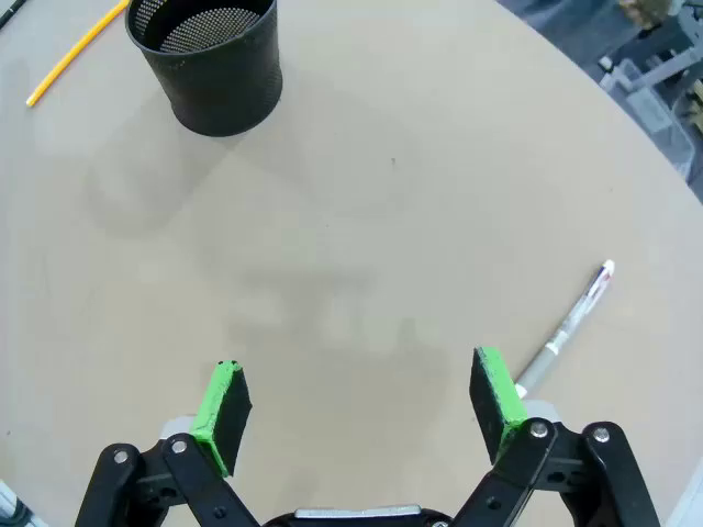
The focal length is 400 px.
For this image, determine the depth of the point at 450,262.
A. 5.1 inches B. 10.3 inches
=> B
I'd like the distance from the camera to the point at 187,267.
A. 9.3 inches B. 14.9 inches
=> A
distance from camera to the point at 421,298?
A. 14.7 inches B. 30.9 inches C. 10.1 inches D. 21.3 inches
=> C
